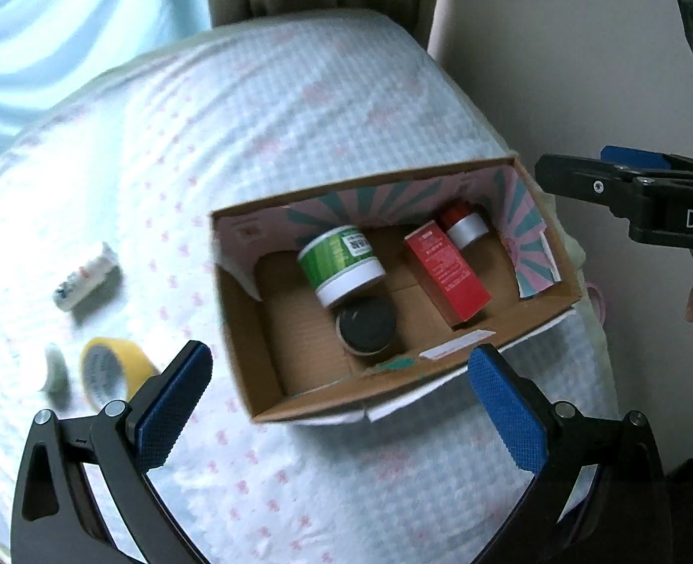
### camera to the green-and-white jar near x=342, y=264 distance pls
9.9 inches

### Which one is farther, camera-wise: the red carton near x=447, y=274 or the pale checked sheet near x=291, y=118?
The pale checked sheet

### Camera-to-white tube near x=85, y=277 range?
10.0 inches

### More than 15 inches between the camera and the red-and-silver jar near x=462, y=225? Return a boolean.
False

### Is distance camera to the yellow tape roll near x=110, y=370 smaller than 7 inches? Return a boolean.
False

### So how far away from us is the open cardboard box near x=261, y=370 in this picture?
9.4 inches

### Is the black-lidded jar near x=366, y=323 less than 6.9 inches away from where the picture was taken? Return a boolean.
False

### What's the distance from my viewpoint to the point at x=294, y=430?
10.4 inches

